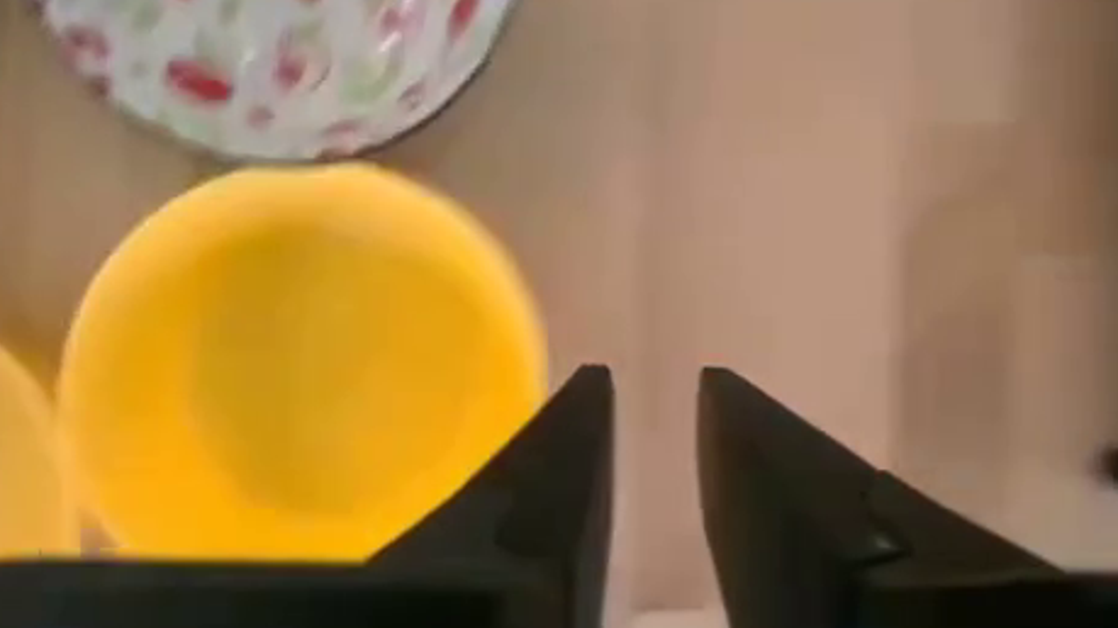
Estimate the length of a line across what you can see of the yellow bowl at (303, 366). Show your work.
Physical size ≈ 13.0 cm
Opposite edges: (64, 362), (544, 362)
Apparent size = 544 − 64 = 480 px
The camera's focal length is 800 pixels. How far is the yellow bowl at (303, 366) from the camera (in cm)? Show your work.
Depth = focal length × physical size / apparent size = 800 × 13.0 / 480 = 21.7 cm
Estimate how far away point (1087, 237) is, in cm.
29.2
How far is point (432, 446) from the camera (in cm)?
23.3
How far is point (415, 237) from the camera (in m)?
0.23
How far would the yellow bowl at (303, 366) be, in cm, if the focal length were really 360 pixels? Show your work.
Depth = focal length × physical size / apparent size = 360 × 13.0 / 480 = 9.8 cm
